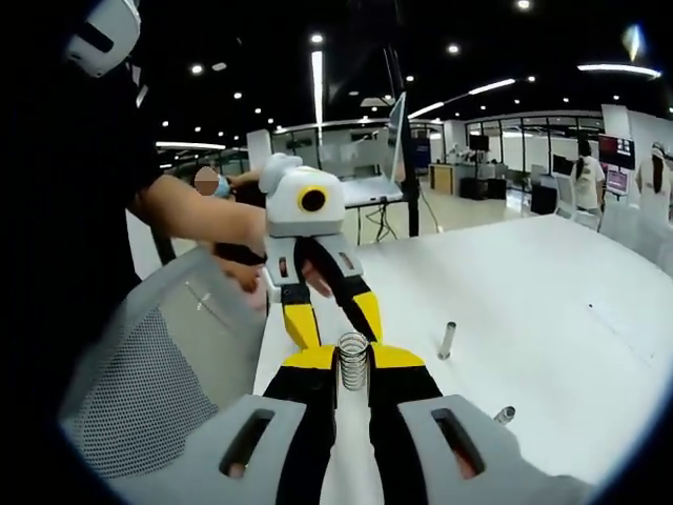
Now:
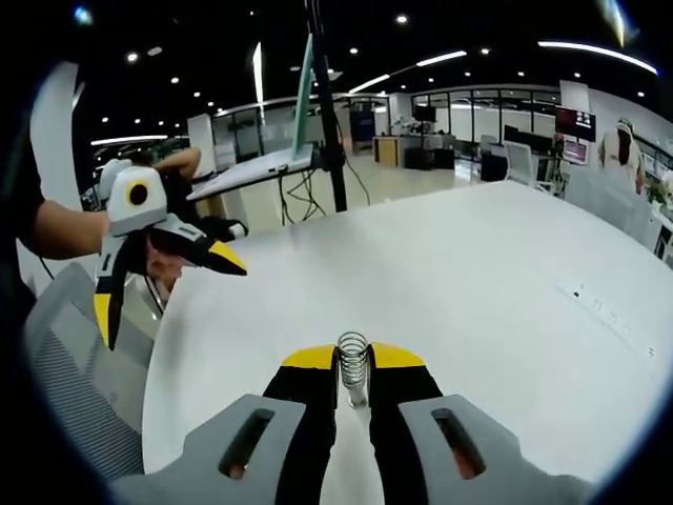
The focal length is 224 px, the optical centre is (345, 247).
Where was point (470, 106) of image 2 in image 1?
[521, 134]
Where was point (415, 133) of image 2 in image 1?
[470, 162]
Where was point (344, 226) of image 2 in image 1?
[419, 251]
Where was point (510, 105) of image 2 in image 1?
[558, 132]
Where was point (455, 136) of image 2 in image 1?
[507, 165]
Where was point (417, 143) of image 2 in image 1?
[472, 173]
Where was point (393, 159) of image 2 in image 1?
[448, 187]
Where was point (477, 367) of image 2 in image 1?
[517, 344]
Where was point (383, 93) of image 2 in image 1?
[437, 119]
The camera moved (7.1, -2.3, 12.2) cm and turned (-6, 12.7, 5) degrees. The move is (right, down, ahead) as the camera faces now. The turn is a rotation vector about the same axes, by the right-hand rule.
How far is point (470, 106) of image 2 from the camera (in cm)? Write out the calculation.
Match in image 1: (521, 134)
Lens distortion: too large to triangulate
Depth ≈ 430.7 cm
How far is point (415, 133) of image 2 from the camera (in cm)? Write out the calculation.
Match in image 1: (470, 162)
Lens distortion: too large to triangulate
Depth ≈ 468.4 cm
